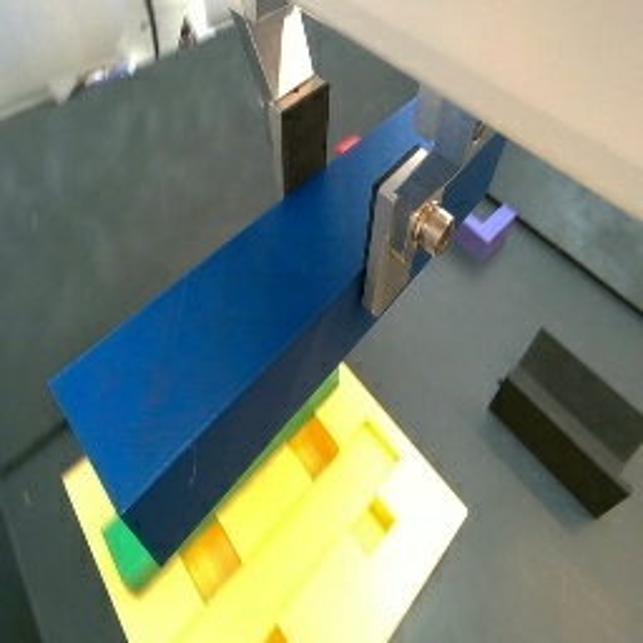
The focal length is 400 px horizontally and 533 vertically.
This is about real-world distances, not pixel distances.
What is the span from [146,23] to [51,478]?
0.456 m

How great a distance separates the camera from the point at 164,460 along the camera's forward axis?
0.103m

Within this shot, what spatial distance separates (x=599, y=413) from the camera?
1.305 feet

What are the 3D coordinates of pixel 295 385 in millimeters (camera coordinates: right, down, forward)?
(-7, 16, 139)

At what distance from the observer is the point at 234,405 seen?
0.114m

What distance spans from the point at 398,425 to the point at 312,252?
29.4cm

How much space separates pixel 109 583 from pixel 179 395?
0.234 meters

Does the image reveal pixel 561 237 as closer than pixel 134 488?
No

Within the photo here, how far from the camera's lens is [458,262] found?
523mm

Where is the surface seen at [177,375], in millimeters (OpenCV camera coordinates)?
(-40, 11, 116)

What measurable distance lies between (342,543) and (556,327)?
0.347 meters

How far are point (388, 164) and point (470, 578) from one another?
0.964ft

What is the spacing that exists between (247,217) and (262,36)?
0.363 m

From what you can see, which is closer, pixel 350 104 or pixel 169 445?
pixel 169 445

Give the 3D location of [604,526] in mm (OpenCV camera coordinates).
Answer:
(270, 141, 363)

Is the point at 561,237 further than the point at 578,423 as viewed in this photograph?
Yes

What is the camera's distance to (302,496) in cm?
32.1

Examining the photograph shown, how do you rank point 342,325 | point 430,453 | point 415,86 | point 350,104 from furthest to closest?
point 415,86 > point 350,104 > point 430,453 > point 342,325

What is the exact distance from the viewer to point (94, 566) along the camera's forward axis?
13.03 inches

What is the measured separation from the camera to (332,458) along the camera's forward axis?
34.3 cm

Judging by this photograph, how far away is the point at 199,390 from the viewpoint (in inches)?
4.47

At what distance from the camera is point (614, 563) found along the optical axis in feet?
1.140

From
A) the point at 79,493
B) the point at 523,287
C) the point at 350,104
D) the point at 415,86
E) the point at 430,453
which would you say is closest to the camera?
the point at 79,493
